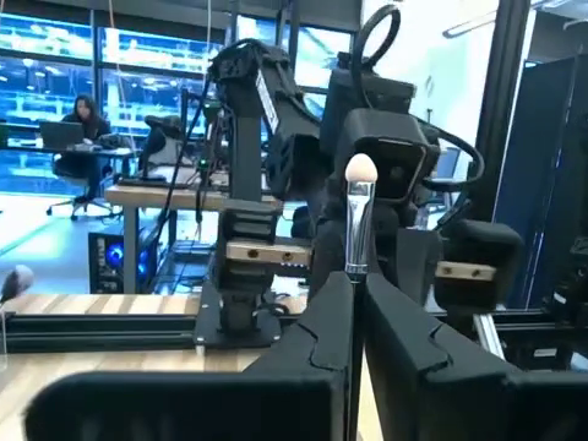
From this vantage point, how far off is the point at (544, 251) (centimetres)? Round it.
241 centimetres
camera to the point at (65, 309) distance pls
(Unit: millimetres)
650 millimetres
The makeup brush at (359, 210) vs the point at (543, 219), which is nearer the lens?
the makeup brush at (359, 210)
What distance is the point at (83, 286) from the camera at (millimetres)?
2673 millimetres
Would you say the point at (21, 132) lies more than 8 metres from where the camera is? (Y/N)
N
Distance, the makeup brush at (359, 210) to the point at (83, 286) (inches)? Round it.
116 inches
